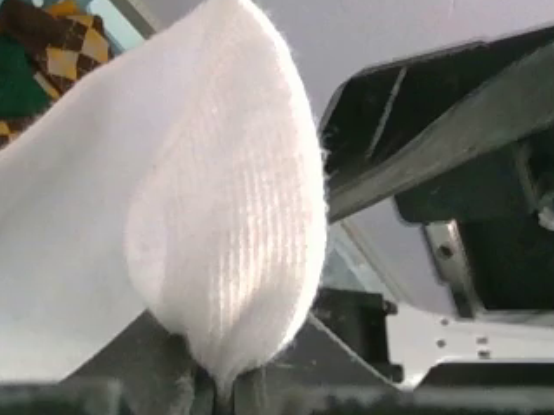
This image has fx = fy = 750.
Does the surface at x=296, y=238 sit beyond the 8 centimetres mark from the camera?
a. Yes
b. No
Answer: a
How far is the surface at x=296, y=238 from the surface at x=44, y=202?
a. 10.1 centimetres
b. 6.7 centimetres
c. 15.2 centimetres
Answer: b
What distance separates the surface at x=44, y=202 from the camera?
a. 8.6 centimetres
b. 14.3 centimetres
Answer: b
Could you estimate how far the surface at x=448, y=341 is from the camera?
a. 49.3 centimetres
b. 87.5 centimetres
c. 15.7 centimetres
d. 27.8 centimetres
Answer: a
